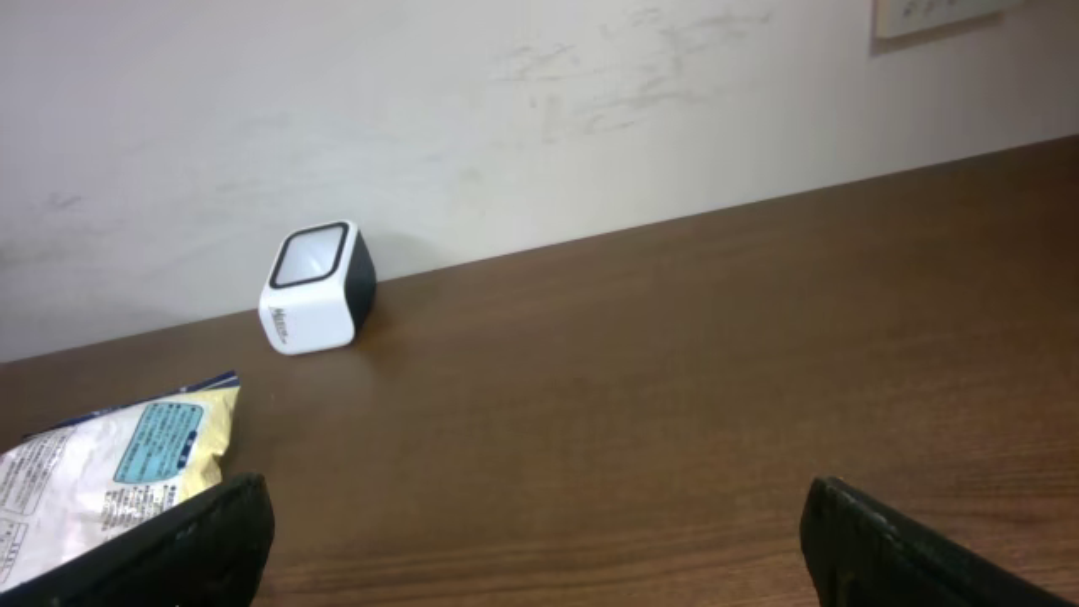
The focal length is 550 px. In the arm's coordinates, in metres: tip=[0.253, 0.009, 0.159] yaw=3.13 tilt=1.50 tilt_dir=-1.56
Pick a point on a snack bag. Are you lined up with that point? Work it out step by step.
Snack bag: pixel (98, 472)
Where the gripper would land, going straight down: below the image
Gap right in the image ≈ -0.295 m
Gap up in the image ≈ 0.167 m
Image right, in the arm's axes = (cos(yaw), sin(yaw)) = (cos(3.13), sin(3.13)) = (-1.000, 0.012)
Image up, in the arm's axes = (-sin(yaw), cos(yaw)) = (-0.012, -1.000)
Move = gap right × image right + gap up × image up = -0.295 × (-1.000, 0.012) + 0.167 × (-0.012, -1.000) = (0.293, -0.171) m
Goal = tip + move = (0.253, 0.009) + (0.293, -0.171) = (0.546, -0.162) m
Distance to move = √(0.293² + (-0.171)²) = 0.339 m
Lined up (within 0.02 m)? 0.339 ≥ 0.02, so no
